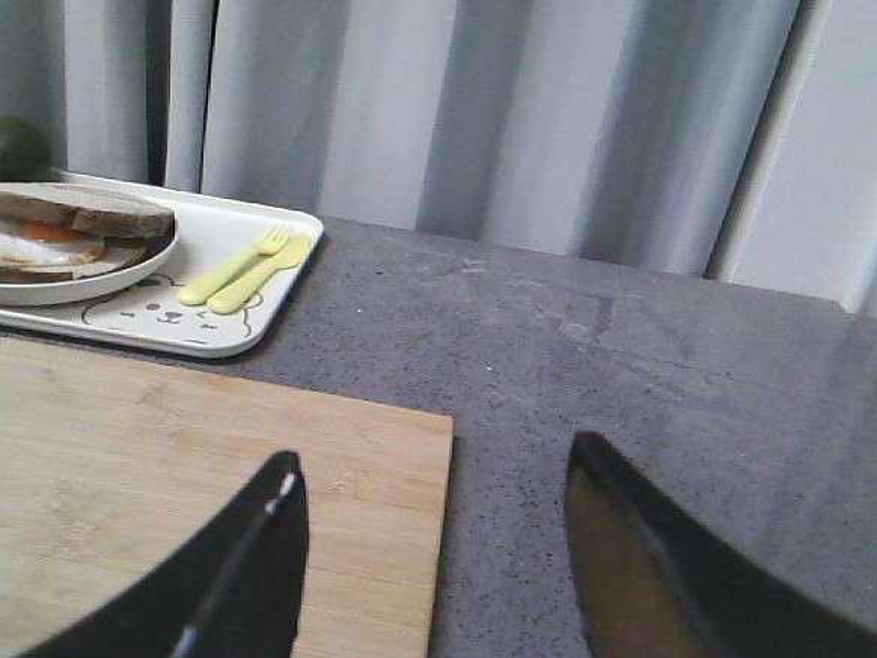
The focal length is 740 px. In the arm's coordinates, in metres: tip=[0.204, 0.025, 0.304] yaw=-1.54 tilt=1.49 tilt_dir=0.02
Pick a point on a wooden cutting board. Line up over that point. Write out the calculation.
Wooden cutting board: pixel (178, 478)
Spot straight below the gripper: below the picture
Gap right in the picture ≈ -0.111 m
Gap up in the picture ≈ 0.204 m
Picture right, in the arm's axes = (cos(yaw), sin(yaw)) = (cos(-1.54), sin(-1.54)) = (0.031, -1.000)
Picture up, in the arm's axes = (-sin(yaw), cos(yaw)) = (1.000, 0.031)
Move = gap right × picture right + gap up × picture up = -0.111 × (0.031, -1.000) + 0.204 × (1.000, 0.031) = (0.201, 0.117) m
Goal = tip + move = (0.204, 0.025) + (0.201, 0.117) = (0.405, 0.142) m
Distance to move = √(0.201² + 0.117²) = 0.233 m
Lined up before moving (within 0.02 m)? 0.233 ≥ 0.02, so no
